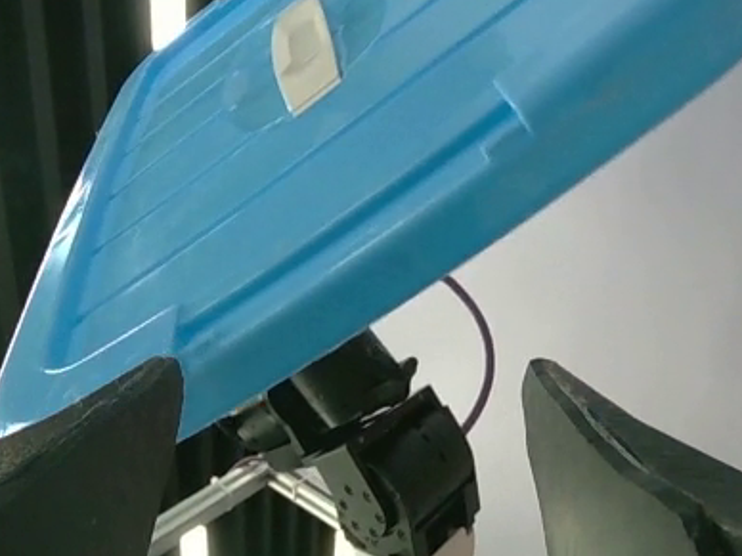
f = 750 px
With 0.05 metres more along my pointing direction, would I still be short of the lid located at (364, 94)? yes
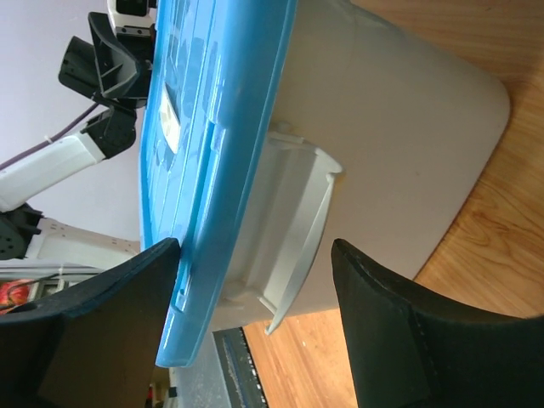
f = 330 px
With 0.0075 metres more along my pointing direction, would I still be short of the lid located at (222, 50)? yes
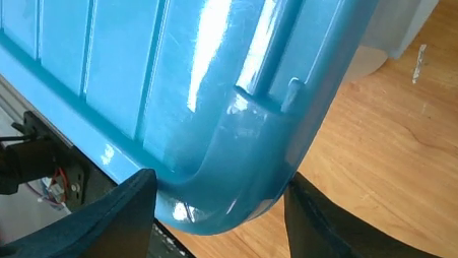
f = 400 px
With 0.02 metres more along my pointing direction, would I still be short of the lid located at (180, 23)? yes
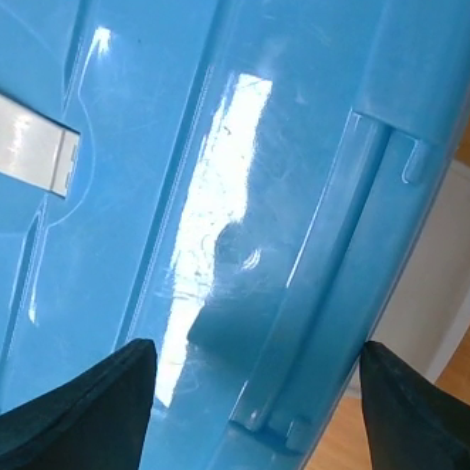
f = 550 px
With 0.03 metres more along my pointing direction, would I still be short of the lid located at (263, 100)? yes
